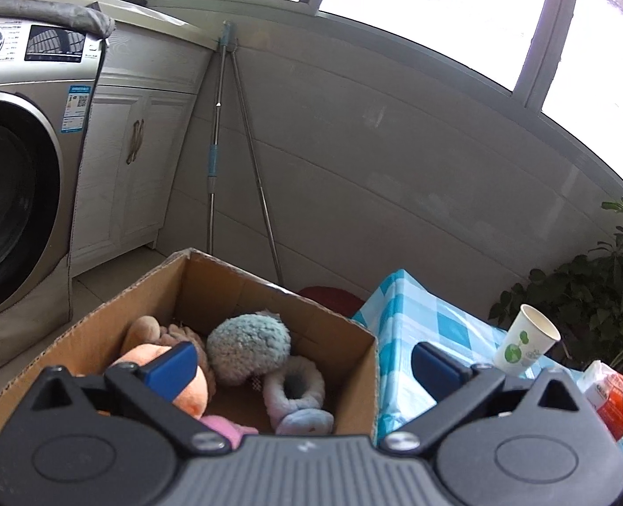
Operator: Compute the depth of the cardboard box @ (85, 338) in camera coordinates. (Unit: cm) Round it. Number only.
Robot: 19
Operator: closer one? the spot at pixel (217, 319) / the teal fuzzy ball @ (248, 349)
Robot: teal fuzzy ball @ (248, 349)
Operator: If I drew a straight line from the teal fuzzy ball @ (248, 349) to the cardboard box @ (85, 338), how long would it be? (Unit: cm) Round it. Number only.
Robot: 13
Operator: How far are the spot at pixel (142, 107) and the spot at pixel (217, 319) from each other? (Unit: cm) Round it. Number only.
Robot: 79
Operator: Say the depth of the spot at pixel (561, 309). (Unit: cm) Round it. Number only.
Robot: 72
